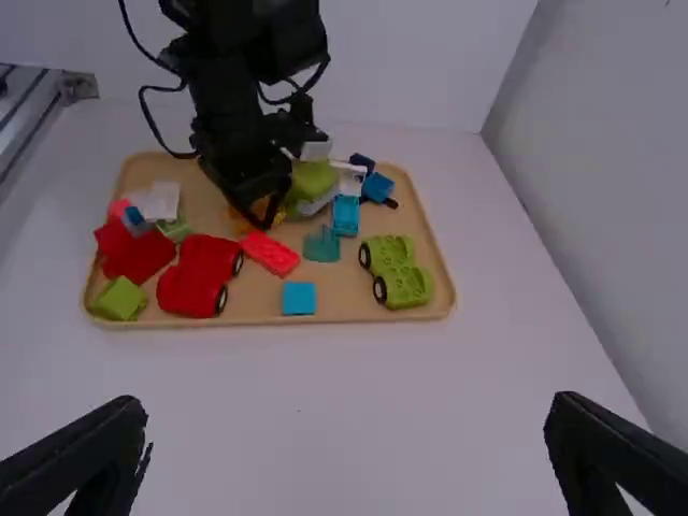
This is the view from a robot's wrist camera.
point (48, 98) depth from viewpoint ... 560 millimetres
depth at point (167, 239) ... 437 millimetres
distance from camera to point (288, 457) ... 338 millimetres
